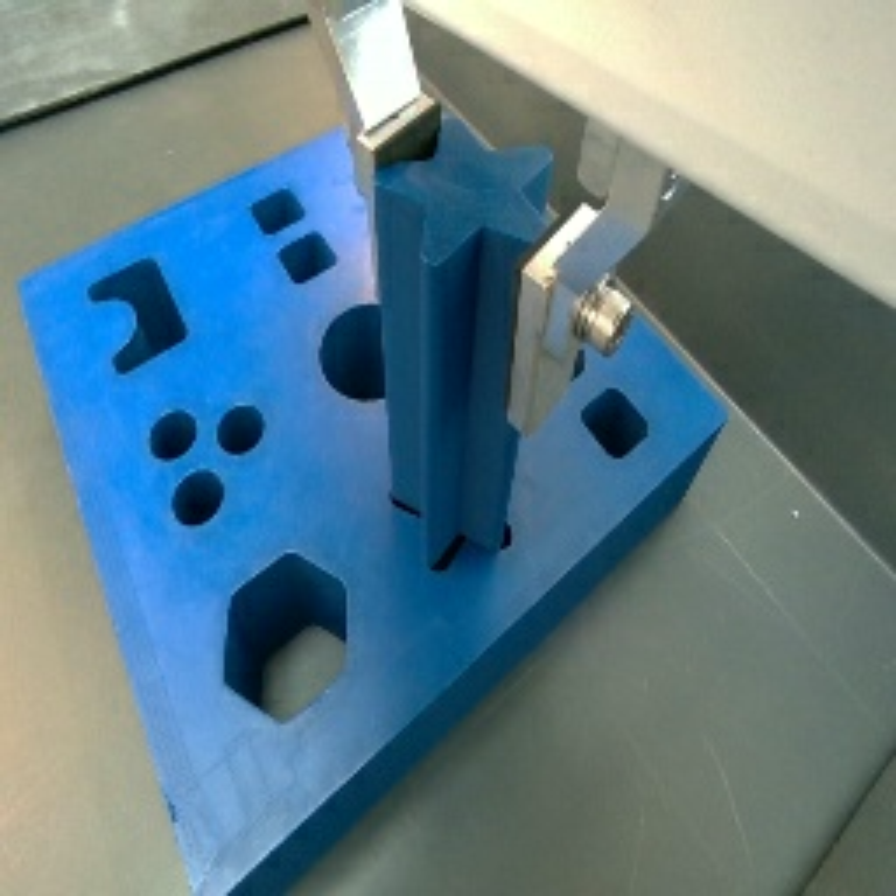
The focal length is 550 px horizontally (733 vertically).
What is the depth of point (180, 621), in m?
0.179
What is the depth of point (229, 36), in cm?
44.3
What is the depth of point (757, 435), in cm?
28.6
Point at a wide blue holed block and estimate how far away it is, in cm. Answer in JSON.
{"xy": [211, 362], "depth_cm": 23.0}
